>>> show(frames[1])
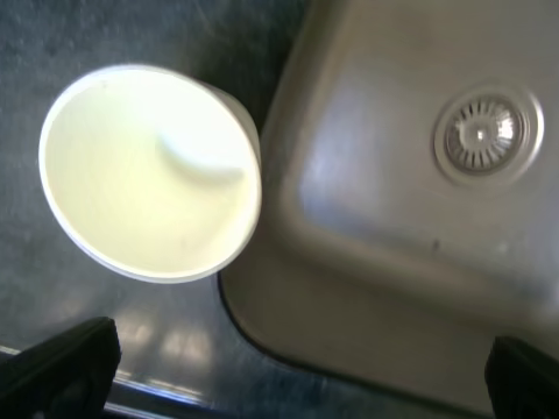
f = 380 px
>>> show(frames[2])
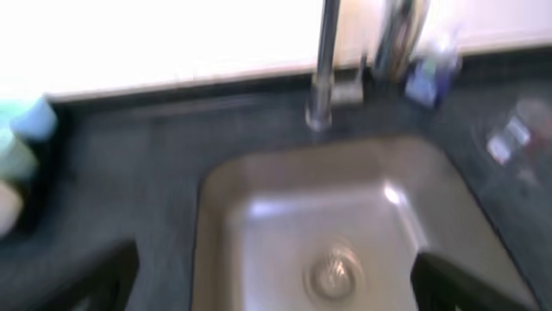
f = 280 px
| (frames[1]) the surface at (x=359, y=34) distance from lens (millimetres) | 194 |
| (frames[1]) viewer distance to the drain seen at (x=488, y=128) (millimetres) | 207 |
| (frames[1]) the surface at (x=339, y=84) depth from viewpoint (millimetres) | 202 |
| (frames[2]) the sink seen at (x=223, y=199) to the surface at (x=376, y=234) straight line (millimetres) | 232 |
